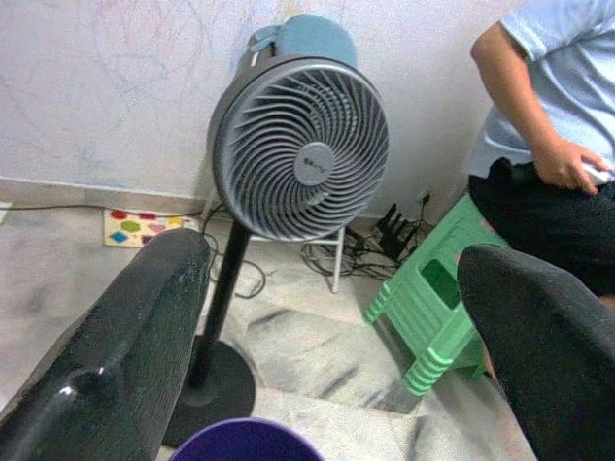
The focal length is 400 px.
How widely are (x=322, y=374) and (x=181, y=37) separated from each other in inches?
40.25

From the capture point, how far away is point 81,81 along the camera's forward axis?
107.7 cm

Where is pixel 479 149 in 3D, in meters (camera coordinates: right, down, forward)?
(0.451, -0.211, 1.032)

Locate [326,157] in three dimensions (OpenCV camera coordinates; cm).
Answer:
(2.6, -9.8, 53.5)

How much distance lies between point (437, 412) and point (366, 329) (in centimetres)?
31.7

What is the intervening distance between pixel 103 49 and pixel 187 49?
0.22m

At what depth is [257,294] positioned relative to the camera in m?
1.24

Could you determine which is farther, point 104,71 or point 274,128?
point 104,71

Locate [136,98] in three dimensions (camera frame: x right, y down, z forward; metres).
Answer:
(-0.500, -0.387, 1.158)

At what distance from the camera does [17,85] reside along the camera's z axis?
3.363ft

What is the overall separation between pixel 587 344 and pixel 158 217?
1.41 metres

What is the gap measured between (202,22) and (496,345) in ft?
4.08

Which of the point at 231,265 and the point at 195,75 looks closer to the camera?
the point at 231,265

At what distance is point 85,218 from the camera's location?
1.23 m

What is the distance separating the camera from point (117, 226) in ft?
4.09

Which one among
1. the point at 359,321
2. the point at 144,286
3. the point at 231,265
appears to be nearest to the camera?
the point at 144,286

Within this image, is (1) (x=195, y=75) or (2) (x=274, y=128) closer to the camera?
(2) (x=274, y=128)

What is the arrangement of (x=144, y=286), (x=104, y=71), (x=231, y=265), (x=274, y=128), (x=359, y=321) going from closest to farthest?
(x=144, y=286) → (x=274, y=128) → (x=231, y=265) → (x=104, y=71) → (x=359, y=321)

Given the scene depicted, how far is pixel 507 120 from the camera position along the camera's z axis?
91.0 centimetres

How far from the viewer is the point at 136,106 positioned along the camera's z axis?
117.0cm

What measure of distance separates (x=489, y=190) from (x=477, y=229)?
0.13 m

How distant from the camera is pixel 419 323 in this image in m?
1.16

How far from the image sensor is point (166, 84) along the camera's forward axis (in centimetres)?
117.0
